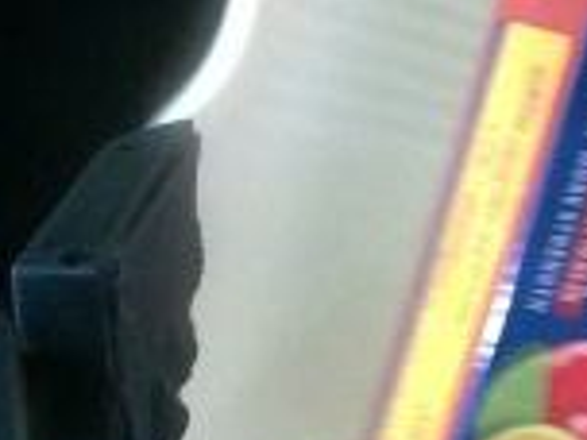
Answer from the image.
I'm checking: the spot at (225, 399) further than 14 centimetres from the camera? Yes
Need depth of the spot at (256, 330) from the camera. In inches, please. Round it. 10 inches
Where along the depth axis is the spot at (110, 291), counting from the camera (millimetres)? 73 millimetres
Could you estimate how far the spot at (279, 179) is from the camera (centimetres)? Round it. 23 centimetres
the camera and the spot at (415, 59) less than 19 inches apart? Yes
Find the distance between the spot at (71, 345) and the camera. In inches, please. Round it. 3 inches
